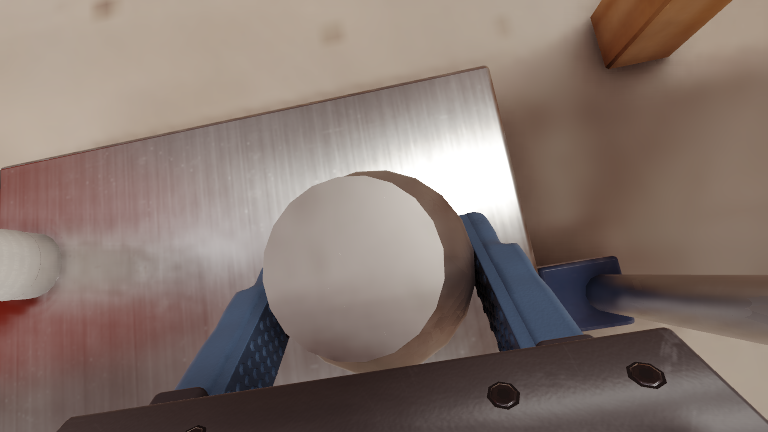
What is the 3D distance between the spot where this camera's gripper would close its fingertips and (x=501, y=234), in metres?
0.189

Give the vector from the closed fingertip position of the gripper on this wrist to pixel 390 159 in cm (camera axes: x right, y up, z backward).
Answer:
(0.8, 6.7, -18.0)

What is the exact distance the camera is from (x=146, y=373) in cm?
32.4

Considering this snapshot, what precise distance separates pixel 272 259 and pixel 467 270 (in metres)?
0.059

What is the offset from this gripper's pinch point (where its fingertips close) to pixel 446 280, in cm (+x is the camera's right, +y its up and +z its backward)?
(2.1, -0.5, 4.3)

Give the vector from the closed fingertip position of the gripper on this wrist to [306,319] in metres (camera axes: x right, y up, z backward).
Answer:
(-0.017, -0.010, 0.066)

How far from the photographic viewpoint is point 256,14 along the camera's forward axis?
46.5 centimetres

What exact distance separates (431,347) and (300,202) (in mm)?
60

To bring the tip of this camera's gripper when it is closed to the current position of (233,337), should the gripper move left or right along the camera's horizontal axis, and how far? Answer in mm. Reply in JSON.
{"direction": "left", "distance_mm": 40}

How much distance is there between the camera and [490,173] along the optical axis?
1.049ft

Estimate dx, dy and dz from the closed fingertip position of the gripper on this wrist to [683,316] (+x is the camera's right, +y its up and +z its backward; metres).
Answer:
(0.168, -0.041, -0.047)

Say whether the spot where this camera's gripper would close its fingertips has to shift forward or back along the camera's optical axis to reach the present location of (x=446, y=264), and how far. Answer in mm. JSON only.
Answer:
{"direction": "back", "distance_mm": 43}

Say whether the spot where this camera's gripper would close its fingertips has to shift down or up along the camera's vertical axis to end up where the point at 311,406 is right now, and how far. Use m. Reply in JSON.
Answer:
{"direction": "down", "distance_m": 0.017}

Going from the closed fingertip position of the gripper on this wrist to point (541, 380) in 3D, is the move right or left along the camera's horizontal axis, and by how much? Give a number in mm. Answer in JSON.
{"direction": "right", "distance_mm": 26}

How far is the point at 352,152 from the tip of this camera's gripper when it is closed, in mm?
201

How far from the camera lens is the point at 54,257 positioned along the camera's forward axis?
0.345 metres

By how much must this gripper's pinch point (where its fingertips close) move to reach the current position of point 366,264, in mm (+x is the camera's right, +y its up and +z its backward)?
(-2, 3, 66)

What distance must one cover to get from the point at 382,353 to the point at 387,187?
3.9cm

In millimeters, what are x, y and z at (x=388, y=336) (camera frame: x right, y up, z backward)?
(1, -28, -83)

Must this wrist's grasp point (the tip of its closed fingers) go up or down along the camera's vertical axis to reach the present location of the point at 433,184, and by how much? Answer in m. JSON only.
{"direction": "up", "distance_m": 0.043}
